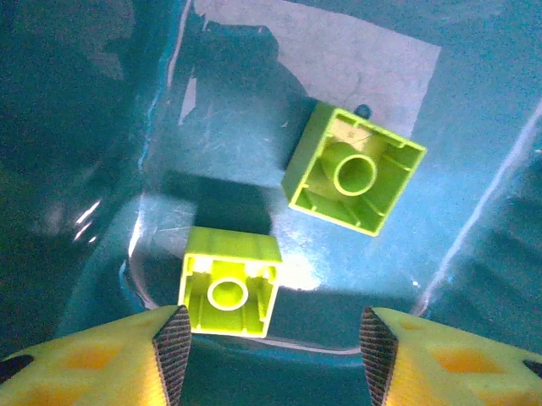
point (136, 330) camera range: 2.9in
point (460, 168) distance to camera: 5.0in
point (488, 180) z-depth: 5.1in
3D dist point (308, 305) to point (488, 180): 3.5in
